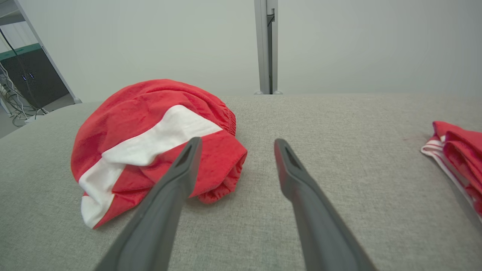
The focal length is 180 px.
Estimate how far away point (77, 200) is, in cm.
20.1
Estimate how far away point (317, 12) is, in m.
0.512
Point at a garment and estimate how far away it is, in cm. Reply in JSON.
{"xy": [150, 132], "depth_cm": 17.2}
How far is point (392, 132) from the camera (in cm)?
23.0
